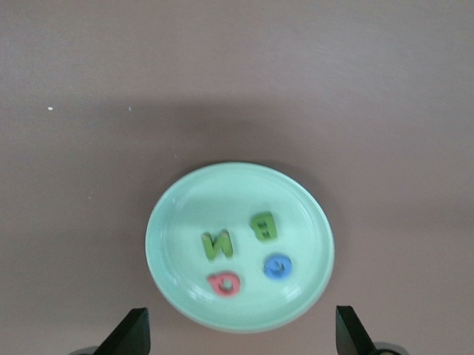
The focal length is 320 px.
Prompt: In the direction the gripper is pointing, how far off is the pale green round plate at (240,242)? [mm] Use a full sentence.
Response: Along the gripper's pointing direction, the pale green round plate at (240,242) lies ahead of the fingertips by 189 mm.

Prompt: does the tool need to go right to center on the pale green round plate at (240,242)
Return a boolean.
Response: False

